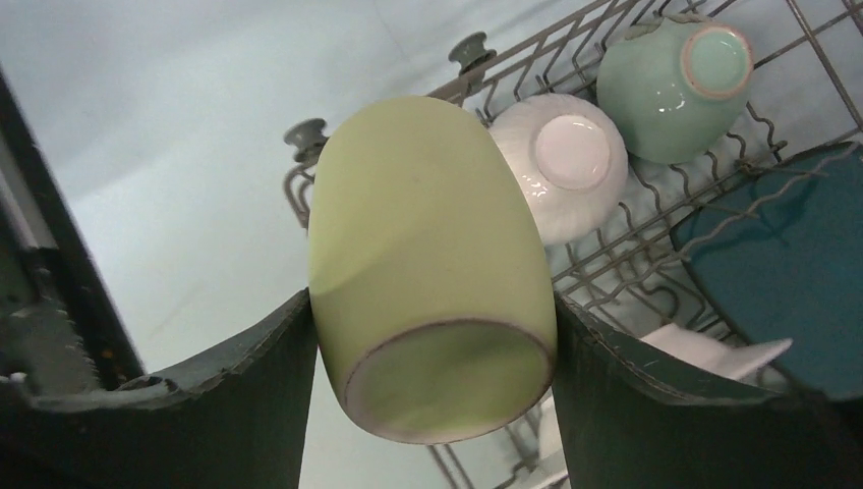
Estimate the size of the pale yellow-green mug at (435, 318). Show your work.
True size ≈ 11.3 cm
Endpoints: (395, 98), (458, 439)
Size in the image = √((458 - 395)² + (439 - 98)²) = 347 px
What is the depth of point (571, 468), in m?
0.11
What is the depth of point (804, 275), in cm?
29.4
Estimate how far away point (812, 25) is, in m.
0.38
